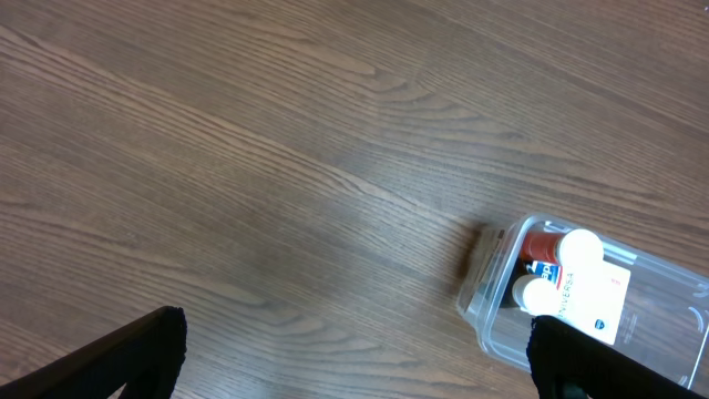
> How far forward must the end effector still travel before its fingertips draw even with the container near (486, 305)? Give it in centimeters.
roughly 16.7 centimeters
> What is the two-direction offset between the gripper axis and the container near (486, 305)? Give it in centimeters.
right: 11.3 centimeters, down: 14.5 centimeters
